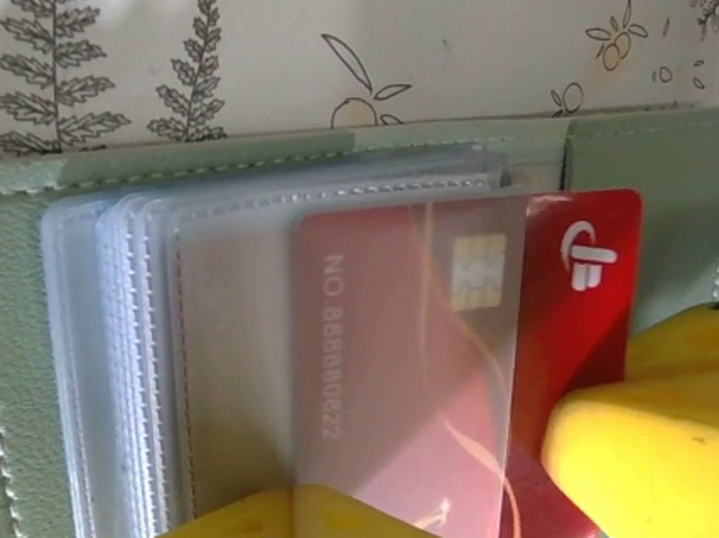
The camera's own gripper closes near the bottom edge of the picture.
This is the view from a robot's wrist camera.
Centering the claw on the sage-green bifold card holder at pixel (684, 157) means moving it 0.084 m to the right and 0.034 m up.
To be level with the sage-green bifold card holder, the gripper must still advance 0.069 m.
